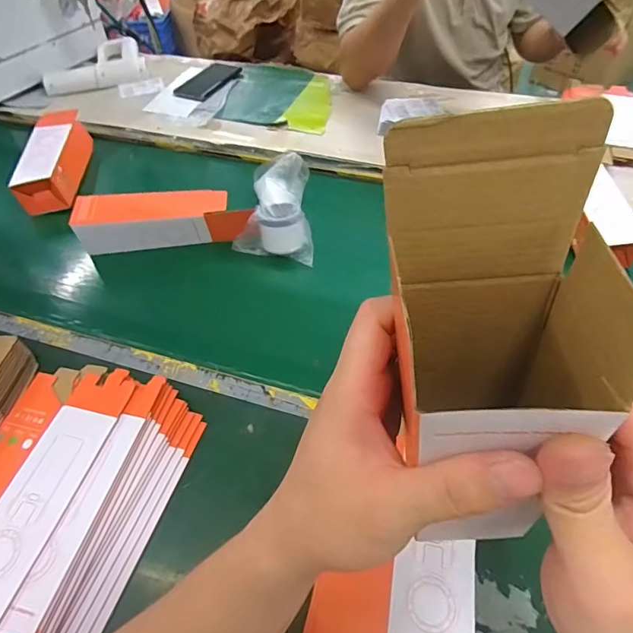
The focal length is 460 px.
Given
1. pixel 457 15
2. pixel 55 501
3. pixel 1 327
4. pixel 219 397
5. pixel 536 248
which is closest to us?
pixel 536 248

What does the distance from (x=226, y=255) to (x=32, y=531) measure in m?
0.42

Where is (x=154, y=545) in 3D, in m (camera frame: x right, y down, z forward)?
(-0.144, 0.203, 0.417)

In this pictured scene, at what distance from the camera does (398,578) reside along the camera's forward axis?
1.183ft

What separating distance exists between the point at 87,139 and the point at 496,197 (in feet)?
2.73

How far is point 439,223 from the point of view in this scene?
0.501ft

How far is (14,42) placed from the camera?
2.836 feet

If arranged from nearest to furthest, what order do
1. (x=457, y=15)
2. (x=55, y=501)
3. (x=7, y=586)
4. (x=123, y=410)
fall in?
(x=7, y=586) → (x=55, y=501) → (x=123, y=410) → (x=457, y=15)

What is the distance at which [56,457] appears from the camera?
0.42 metres

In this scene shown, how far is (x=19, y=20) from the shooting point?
85.9 cm

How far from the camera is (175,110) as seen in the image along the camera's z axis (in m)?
0.86

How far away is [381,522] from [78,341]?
1.578 feet

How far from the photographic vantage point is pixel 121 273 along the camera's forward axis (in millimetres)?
691

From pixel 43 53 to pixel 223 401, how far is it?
0.88m

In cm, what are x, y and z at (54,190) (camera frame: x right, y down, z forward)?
(-39.2, -19.0, 68.4)

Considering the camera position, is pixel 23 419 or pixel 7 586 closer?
pixel 7 586

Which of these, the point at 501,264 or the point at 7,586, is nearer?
the point at 501,264

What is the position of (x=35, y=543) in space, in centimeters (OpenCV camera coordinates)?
(-22.5, 18.1, 37.6)

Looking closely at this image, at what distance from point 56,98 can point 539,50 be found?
1050 mm

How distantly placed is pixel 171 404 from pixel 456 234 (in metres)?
0.38

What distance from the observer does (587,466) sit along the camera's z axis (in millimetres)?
140

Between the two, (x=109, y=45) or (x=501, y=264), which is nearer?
(x=501, y=264)

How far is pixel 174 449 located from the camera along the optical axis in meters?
0.45
